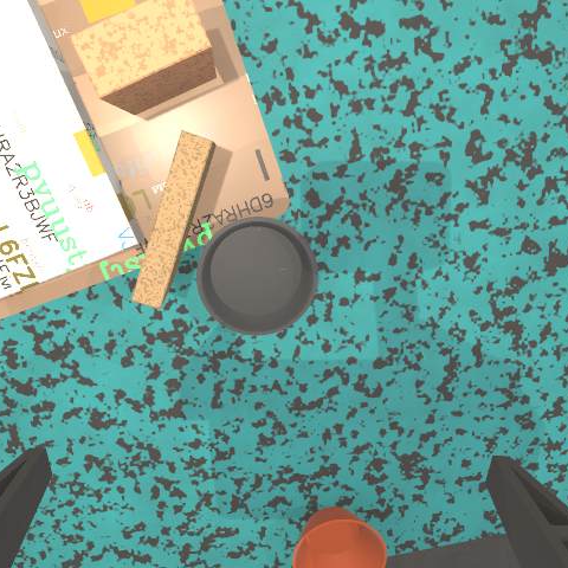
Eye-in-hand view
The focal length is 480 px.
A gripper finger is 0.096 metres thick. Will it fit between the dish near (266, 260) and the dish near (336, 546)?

Yes.

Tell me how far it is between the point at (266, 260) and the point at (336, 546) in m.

0.241 metres.

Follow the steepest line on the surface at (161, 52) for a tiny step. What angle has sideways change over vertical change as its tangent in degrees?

90 deg.

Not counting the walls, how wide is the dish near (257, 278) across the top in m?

0.072 metres.

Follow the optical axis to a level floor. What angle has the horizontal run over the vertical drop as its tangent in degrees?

16 deg.

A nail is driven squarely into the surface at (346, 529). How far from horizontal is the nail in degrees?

90 deg.

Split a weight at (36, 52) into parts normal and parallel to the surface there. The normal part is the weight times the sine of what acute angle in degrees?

90 deg.

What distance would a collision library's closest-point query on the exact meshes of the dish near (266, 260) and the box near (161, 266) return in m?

0.012 metres.

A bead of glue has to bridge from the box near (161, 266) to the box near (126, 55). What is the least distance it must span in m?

0.025 metres.

